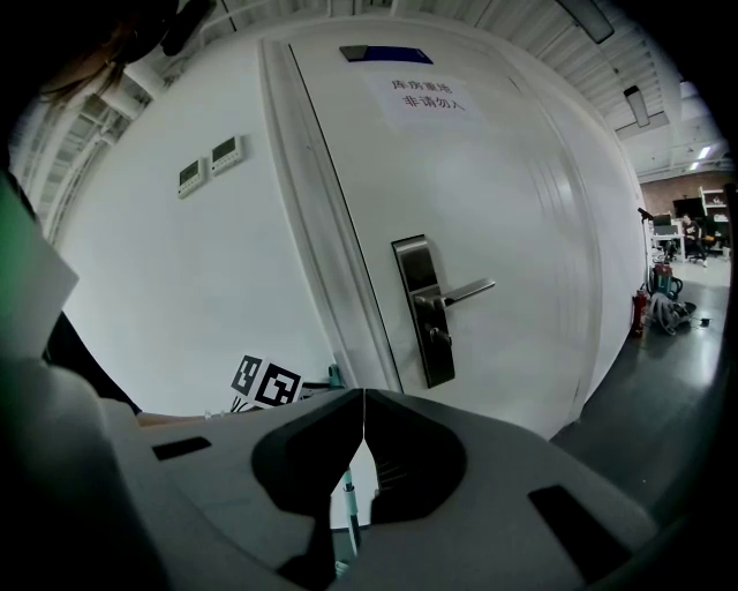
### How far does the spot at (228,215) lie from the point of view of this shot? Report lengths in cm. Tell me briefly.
The depth of the spot at (228,215) is 29.5 centimetres.

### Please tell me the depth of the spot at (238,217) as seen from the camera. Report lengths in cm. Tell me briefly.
The camera sees the spot at (238,217) at a depth of 29.8 centimetres.

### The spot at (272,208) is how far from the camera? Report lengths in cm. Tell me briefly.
The distance between the lens and the spot at (272,208) is 30.4 centimetres.

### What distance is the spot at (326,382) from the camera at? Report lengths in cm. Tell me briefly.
The spot at (326,382) lies at roughly 34.4 centimetres from the camera.

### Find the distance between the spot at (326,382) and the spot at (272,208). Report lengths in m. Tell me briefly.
From the spot at (326,382) to the spot at (272,208) it is 0.378 metres.

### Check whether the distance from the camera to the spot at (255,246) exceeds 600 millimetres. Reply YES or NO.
NO

